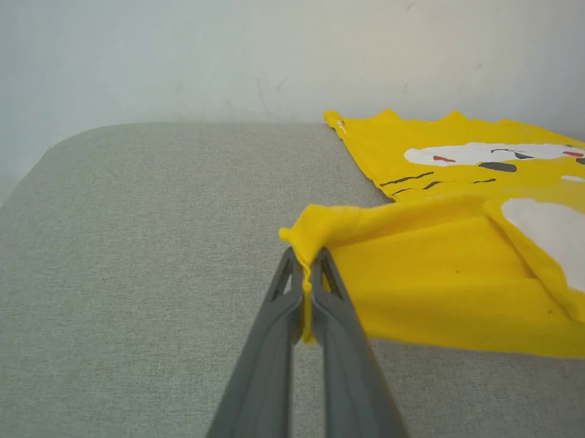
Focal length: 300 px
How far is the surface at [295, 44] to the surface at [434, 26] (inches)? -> 9.0 in
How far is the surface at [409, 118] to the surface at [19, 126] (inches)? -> 30.5 in
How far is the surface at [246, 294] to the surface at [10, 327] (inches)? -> 7.3 in
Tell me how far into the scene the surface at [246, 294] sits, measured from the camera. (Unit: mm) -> 246 mm
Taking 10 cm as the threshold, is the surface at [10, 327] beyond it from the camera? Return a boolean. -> true
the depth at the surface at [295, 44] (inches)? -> 19.4 in
